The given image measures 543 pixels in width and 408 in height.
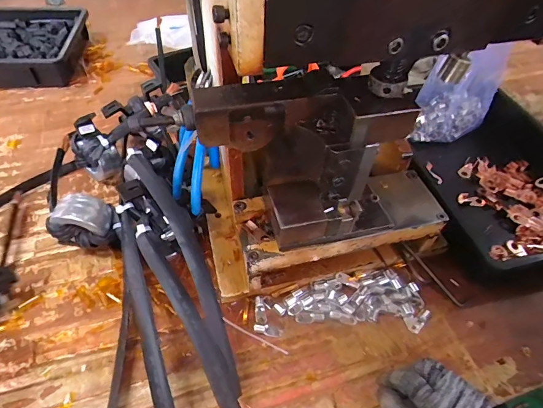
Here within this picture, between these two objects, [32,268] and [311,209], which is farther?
[32,268]

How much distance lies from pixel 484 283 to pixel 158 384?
397 mm

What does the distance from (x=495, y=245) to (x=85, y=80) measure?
0.79 metres

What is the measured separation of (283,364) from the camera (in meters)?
0.38

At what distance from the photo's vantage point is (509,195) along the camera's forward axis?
0.53 m

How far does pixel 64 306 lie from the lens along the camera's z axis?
0.41 metres

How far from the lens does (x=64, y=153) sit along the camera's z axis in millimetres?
513

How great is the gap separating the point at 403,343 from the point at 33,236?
19.27 inches

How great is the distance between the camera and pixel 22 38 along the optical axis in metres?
0.76

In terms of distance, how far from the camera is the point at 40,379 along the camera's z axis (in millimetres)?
358

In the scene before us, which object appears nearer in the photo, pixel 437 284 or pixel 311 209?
pixel 311 209

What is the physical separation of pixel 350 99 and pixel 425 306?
0.28 meters

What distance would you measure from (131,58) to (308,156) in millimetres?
660

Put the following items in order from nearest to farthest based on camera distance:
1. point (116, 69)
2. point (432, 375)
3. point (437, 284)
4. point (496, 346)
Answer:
point (432, 375) < point (496, 346) < point (437, 284) < point (116, 69)

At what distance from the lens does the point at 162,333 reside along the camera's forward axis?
0.40 meters

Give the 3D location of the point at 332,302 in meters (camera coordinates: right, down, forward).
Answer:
(0.072, 0.116, 0.413)

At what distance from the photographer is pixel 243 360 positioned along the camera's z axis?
14.96 inches

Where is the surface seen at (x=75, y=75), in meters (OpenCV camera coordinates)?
(-0.411, -0.269, 0.733)

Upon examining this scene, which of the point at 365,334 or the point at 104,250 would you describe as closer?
the point at 365,334

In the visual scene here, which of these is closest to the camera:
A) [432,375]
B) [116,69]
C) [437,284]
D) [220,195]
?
[432,375]

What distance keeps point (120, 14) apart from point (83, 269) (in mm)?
775

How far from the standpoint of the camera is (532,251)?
466 millimetres

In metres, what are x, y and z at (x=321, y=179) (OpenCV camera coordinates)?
(0.042, -0.021, 0.293)
